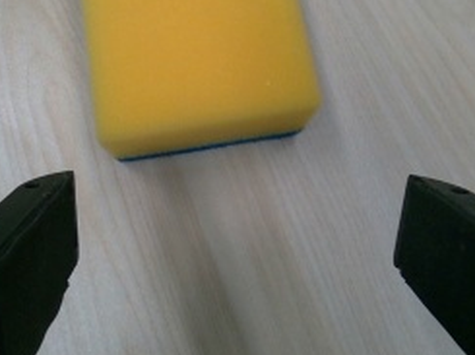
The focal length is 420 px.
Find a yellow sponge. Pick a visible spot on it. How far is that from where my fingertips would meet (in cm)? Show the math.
Where the fingertips would meet: at (228, 187), depth ≈ 11.2 cm
Yellow sponge: at (202, 72), depth ≈ 12.8 cm
Ahead = object depth − fingertip depth = 12.8 − 11.2 = 1.6 cm
Right of the fingertips ≈ -0.7 cm
Down from the fingertips ≈ -3.4 cm
Straight-line distance = √(ahead² + right² + down²) = √(1.6² + (-0.7)² + (-3.4)²) = 3.8 cm
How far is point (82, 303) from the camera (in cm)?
15.2
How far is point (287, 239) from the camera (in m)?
0.155
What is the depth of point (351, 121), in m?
0.162
